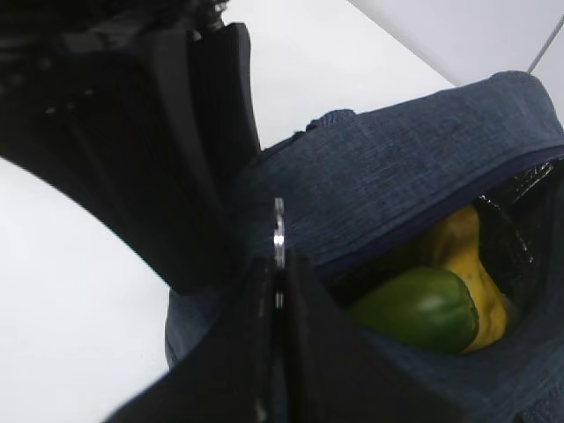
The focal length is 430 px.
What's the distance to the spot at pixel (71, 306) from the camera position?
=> 30.8 cm
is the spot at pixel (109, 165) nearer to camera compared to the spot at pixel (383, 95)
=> yes
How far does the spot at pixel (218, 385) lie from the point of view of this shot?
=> 6.4 cm
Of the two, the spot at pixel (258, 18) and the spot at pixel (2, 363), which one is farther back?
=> the spot at pixel (258, 18)
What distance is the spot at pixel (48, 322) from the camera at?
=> 29.7 cm
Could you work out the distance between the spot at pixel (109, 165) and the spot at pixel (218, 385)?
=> 6.4 cm
